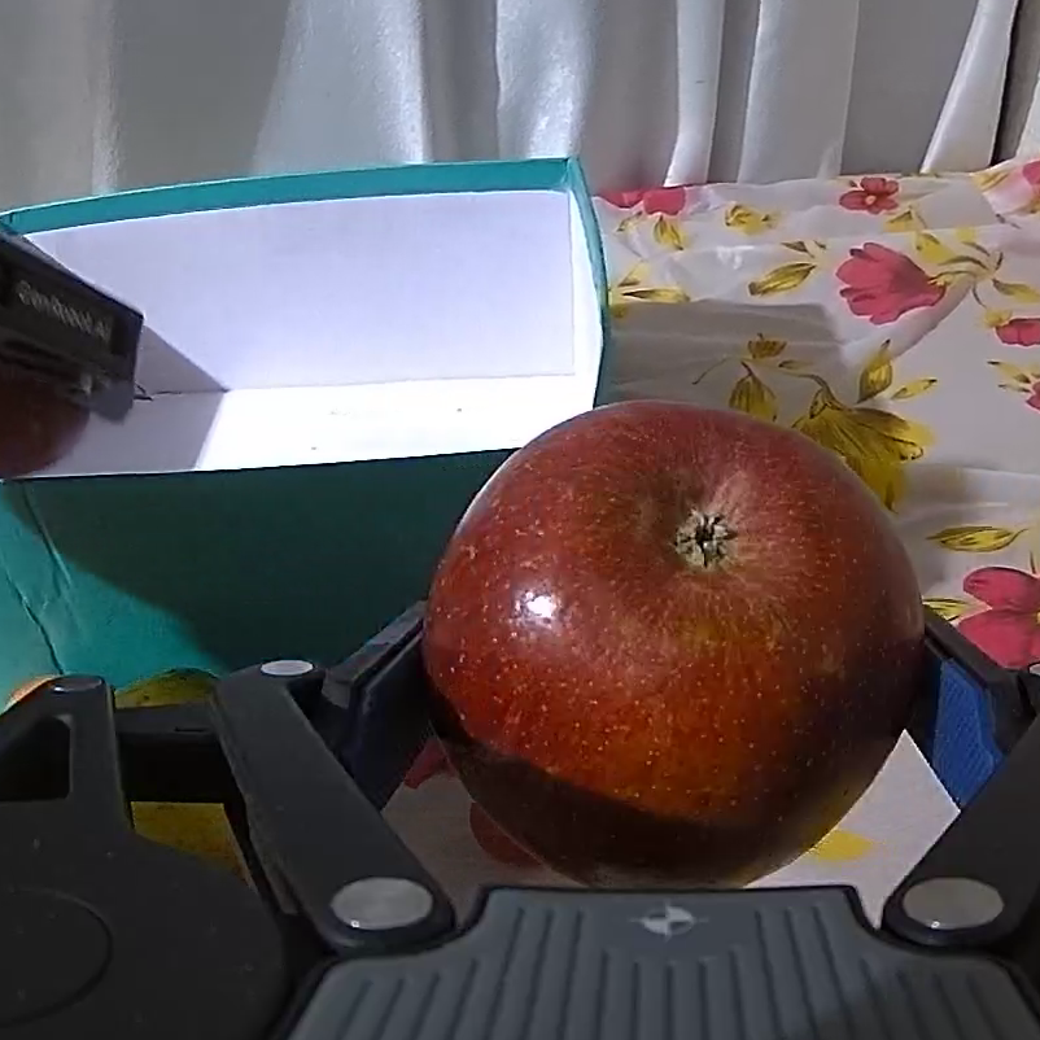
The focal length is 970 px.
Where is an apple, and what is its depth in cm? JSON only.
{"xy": [672, 614], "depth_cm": 9.9}
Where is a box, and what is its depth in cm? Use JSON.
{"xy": [355, 344], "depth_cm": 43.6}
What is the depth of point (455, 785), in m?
0.271
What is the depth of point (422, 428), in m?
0.421
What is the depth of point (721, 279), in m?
0.541
